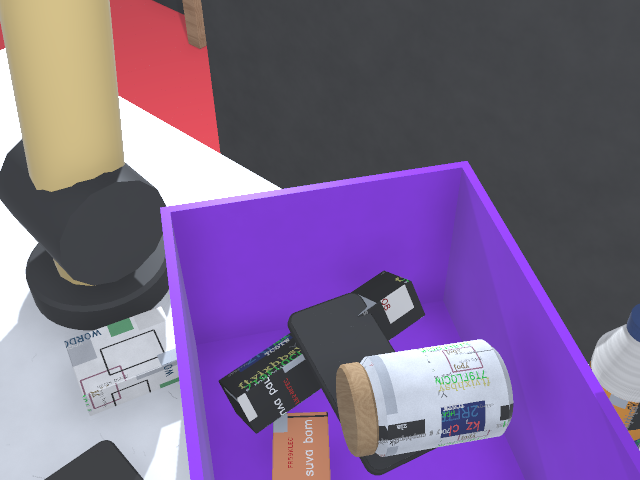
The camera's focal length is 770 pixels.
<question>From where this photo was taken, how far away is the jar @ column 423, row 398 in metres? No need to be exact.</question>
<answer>Maybe 0.52 m.</answer>
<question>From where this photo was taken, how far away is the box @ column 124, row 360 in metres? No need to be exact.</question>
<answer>Maybe 0.68 m.</answer>
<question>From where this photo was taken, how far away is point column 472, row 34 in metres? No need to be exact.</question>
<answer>Maybe 1.05 m.</answer>
